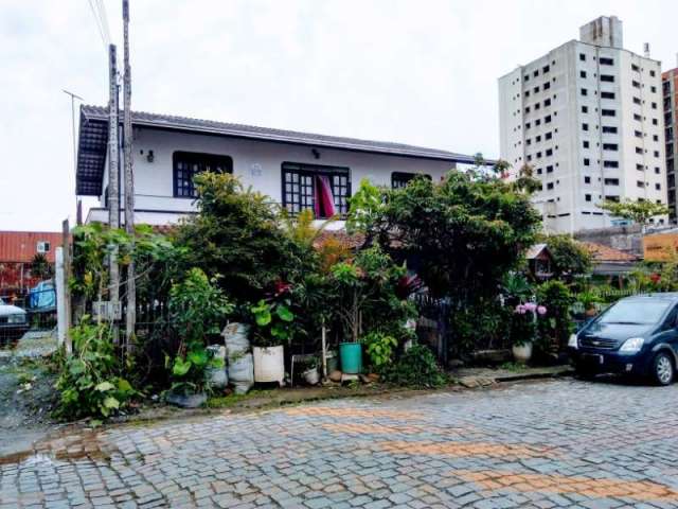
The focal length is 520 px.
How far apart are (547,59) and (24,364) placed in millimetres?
77402

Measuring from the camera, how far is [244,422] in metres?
6.90

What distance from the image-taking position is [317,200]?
60.5 feet

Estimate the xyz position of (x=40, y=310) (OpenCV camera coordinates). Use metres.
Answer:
(-8.00, 1.49, 13.85)

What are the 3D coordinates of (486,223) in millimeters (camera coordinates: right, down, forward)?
(2881, -609, 10070)

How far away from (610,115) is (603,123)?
1.94m

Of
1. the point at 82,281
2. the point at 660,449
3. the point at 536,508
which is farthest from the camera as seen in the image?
the point at 82,281

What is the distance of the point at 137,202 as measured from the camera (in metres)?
15.5

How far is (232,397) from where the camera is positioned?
8.29 metres

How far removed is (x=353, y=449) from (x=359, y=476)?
0.85 metres

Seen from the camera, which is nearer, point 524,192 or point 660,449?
point 660,449

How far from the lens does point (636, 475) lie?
4.58 meters

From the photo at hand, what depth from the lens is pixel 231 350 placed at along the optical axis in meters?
8.70

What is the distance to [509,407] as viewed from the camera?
764 centimetres

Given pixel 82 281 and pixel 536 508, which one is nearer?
pixel 536 508

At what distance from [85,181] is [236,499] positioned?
2214 cm

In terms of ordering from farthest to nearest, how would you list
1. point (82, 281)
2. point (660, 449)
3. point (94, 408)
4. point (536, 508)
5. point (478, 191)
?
point (478, 191) > point (82, 281) > point (94, 408) > point (660, 449) > point (536, 508)

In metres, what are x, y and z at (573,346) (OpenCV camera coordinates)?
(4.81, 1.88, 10.59)

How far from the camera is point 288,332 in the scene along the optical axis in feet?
29.5

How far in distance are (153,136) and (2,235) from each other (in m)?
30.8

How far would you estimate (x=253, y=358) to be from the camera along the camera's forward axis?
8.87 m

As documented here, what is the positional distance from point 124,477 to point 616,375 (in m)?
9.92
